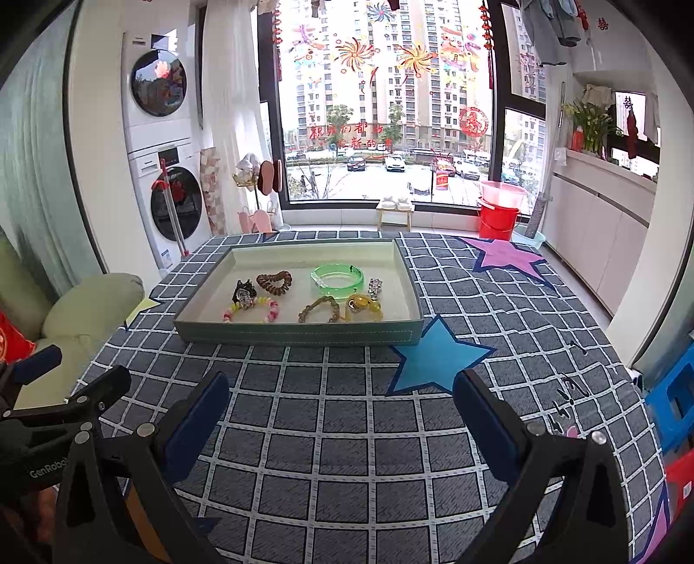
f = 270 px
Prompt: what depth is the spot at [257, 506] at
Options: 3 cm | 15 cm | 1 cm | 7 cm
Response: 15 cm

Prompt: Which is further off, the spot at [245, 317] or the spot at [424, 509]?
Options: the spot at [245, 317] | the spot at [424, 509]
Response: the spot at [245, 317]

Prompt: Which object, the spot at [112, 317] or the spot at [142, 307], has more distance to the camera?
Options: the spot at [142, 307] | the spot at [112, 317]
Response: the spot at [112, 317]

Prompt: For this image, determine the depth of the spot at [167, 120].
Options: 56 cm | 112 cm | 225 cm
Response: 112 cm

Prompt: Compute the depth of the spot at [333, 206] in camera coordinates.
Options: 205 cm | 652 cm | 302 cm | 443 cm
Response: 205 cm

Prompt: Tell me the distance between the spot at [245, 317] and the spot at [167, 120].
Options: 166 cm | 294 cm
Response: 166 cm

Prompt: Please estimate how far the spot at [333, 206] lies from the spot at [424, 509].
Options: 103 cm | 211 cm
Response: 211 cm

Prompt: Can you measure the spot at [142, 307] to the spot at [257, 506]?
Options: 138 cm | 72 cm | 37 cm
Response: 37 cm

